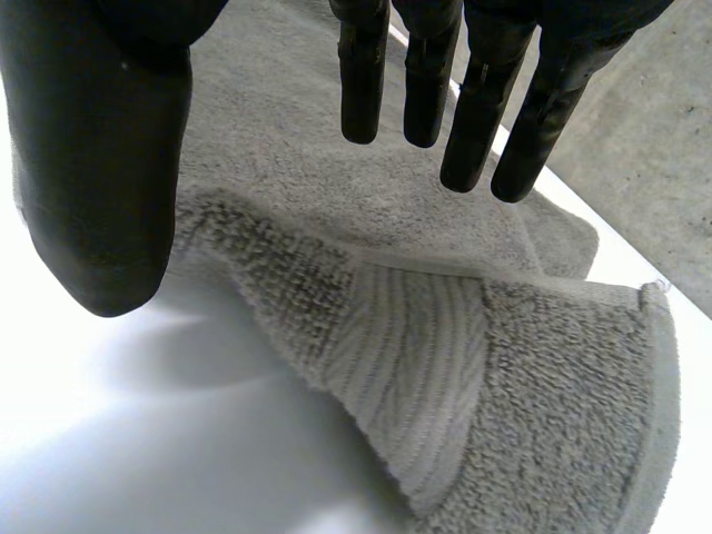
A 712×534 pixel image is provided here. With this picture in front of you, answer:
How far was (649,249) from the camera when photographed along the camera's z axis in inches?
21.52

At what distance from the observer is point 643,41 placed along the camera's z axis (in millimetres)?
533

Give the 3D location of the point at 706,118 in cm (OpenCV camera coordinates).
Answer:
(40.6, -16.6, 49.7)

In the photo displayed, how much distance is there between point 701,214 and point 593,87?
0.209 m

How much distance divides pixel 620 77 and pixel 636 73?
0.72 inches

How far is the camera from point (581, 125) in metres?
0.591

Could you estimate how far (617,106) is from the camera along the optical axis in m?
0.558

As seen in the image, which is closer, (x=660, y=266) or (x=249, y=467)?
(x=249, y=467)

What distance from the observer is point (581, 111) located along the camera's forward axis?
1.932ft

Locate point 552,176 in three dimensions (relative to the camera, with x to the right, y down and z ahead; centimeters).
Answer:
(27.8, -12.1, 60.6)

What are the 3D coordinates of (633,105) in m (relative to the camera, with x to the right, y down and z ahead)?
(0.354, -0.199, 0.546)

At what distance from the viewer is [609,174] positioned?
0.573 meters

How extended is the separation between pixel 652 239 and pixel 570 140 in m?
0.169

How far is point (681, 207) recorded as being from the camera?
52.0cm

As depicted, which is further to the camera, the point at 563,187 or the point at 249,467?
the point at 563,187

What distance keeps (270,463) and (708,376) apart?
42.8 centimetres

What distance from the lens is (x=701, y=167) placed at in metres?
0.503

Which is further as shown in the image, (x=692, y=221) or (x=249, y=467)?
(x=692, y=221)

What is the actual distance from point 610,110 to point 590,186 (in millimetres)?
99

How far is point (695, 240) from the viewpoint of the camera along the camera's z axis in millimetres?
513
